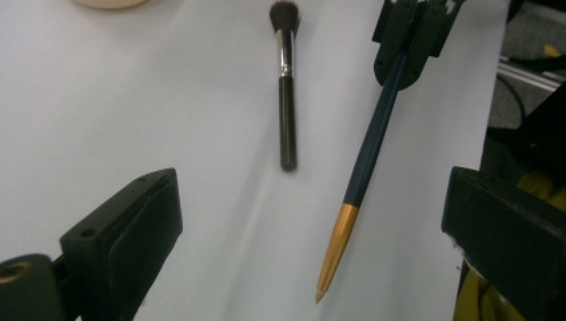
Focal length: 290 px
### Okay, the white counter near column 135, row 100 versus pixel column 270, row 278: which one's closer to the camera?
Pixel column 270, row 278

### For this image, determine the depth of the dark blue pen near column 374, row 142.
128 mm

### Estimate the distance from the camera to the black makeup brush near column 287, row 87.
219 mm

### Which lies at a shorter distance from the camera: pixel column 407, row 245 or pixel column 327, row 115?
Pixel column 407, row 245

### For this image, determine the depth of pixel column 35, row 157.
194 mm

